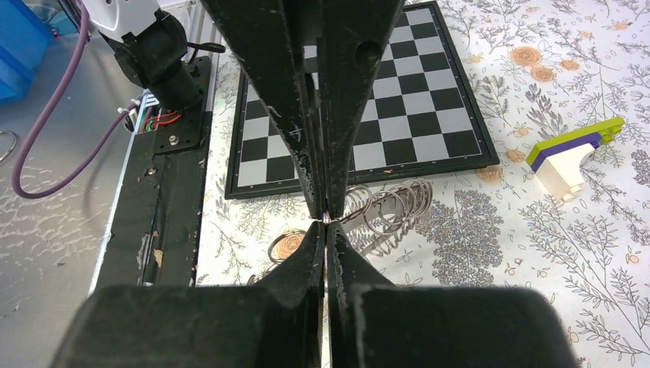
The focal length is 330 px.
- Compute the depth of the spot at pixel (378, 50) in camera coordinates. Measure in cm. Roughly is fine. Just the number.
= 9
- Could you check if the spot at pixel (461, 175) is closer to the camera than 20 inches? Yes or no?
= yes
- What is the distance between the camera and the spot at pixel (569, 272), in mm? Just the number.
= 312
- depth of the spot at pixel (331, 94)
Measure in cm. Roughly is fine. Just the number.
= 10
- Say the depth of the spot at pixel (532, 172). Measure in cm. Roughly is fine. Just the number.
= 37
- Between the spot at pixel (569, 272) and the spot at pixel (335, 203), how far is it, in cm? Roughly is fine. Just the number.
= 29
